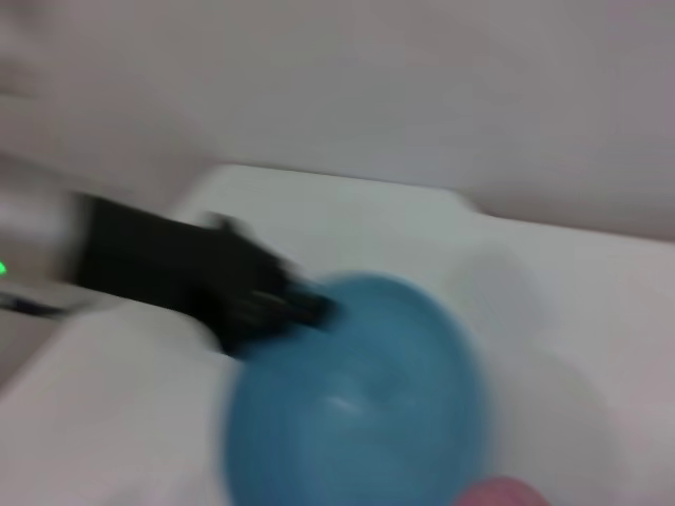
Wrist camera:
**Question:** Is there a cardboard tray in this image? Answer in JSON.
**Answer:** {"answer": false}

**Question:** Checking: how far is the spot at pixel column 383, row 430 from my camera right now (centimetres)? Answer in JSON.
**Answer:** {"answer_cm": 40.0}

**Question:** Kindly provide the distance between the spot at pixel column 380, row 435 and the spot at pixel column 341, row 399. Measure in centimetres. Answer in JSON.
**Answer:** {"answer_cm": 3.4}

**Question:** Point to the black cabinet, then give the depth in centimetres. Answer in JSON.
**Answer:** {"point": null, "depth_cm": null}

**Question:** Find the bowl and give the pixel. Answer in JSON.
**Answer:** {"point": [353, 406]}

